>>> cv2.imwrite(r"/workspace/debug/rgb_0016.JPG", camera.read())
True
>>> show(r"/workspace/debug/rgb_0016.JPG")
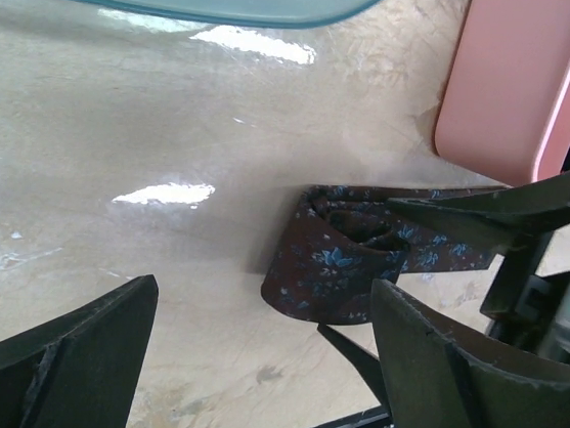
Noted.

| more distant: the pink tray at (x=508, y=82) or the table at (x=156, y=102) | pink tray |
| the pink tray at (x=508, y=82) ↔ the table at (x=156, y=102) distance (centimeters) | 20.0 |
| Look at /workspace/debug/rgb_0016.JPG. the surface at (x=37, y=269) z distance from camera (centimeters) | 19.1 |
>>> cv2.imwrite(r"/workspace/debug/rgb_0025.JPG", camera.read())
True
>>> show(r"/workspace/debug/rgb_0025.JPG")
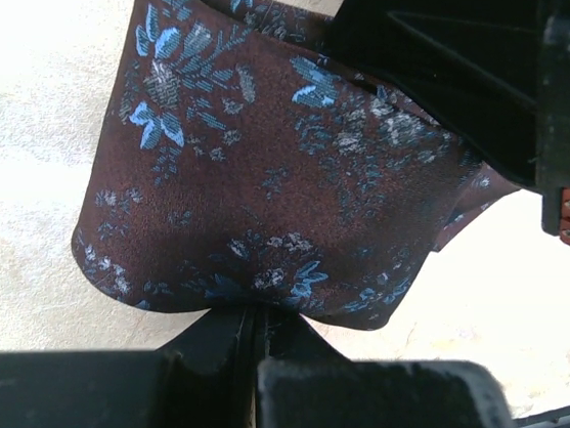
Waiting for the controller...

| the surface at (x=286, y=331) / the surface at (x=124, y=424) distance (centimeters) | 6.3 |
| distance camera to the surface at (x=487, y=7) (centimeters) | 7.4 |
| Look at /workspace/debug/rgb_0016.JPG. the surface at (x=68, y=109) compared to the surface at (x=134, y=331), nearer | surface at (x=134, y=331) |
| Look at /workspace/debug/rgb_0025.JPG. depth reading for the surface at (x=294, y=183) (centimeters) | 8.8 |
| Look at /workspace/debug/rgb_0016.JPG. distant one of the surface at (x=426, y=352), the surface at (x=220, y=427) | surface at (x=220, y=427) |
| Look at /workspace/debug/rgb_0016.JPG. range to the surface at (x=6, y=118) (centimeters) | 16.5 |
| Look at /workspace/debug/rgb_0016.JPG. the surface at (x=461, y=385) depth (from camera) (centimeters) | 7.3 |
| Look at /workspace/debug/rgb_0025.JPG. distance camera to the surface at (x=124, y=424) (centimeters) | 3.0 |
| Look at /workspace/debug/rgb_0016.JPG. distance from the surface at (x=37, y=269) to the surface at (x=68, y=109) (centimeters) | 7.9 |
